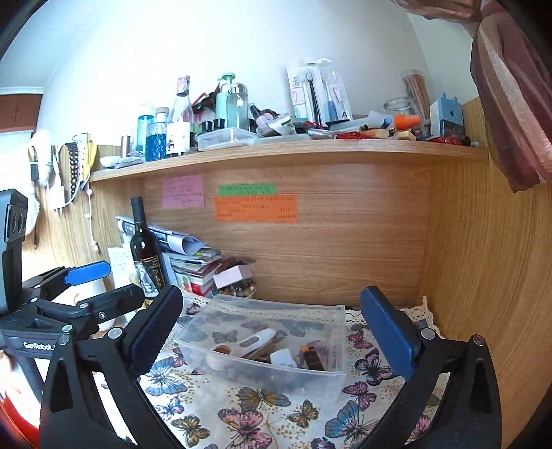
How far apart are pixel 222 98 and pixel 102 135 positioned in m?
0.531

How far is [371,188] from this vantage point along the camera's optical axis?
1.370 ft

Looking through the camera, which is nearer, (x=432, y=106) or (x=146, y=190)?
(x=432, y=106)

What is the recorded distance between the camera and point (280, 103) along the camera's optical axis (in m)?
0.439

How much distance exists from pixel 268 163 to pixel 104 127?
0.713 m

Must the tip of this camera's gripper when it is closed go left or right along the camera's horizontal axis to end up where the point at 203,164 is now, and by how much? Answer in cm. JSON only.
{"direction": "left", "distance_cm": 10.2}

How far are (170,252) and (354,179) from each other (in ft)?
1.508

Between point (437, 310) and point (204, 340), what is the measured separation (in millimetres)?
467

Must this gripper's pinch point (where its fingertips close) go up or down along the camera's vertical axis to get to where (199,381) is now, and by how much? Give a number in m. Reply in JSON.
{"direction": "down", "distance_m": 0.208}

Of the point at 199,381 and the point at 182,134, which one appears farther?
the point at 182,134

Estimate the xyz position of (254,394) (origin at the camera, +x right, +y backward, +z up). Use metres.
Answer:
(-0.025, -0.246, -0.245)

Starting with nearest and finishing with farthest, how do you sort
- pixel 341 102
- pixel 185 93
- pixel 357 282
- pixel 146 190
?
pixel 185 93
pixel 341 102
pixel 357 282
pixel 146 190

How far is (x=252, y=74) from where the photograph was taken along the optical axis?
1.419ft

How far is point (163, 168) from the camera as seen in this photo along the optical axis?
29.6 cm

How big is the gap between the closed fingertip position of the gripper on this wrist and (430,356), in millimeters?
98

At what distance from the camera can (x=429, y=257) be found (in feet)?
1.242

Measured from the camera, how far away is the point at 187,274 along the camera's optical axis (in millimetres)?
458

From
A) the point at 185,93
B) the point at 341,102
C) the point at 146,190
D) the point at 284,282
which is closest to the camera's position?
the point at 185,93

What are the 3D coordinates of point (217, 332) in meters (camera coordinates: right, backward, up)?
(-0.109, -0.394, -0.214)

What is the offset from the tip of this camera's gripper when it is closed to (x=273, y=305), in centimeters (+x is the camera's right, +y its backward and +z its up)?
(0.3, -26.4, -11.0)

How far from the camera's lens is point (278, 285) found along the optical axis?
0.529m

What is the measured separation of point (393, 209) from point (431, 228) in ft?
0.336

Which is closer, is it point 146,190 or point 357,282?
point 357,282

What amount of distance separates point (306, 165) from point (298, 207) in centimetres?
9.5

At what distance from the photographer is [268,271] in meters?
0.528

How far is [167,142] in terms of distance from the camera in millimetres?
316

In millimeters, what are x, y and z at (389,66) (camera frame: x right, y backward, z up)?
(284, -338, 391)
